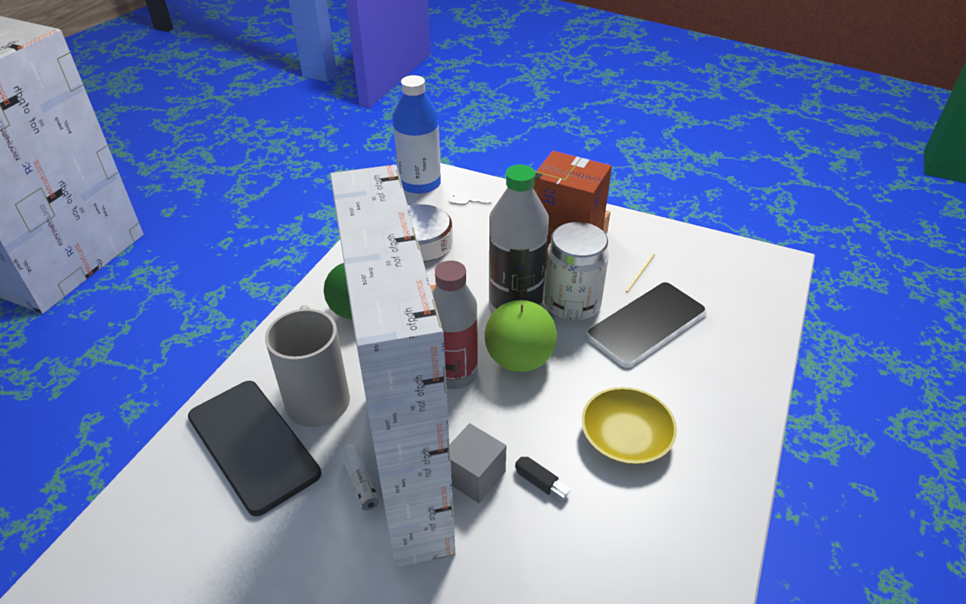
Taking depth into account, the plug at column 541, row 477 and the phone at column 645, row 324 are 0.24 m apart.
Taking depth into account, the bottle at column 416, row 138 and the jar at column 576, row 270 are 0.32 m apart.
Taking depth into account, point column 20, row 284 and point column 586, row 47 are 2.24 m apart.
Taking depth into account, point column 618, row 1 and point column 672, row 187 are 1.39 m apart.
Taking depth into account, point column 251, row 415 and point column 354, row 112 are 2.06 m apart.
